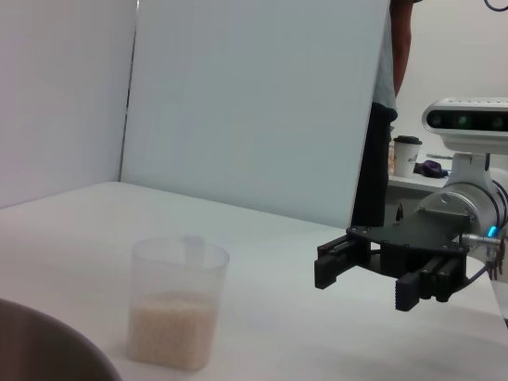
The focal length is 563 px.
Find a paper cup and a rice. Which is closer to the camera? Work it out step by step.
Paper cup: at (408, 156), depth ≈ 209.3 cm
Rice: at (172, 330), depth ≈ 38.9 cm
Compare the depths: 38.9 < 209.3
Answer: rice
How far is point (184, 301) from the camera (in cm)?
38.4
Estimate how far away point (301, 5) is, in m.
0.852
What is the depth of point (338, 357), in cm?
44.9
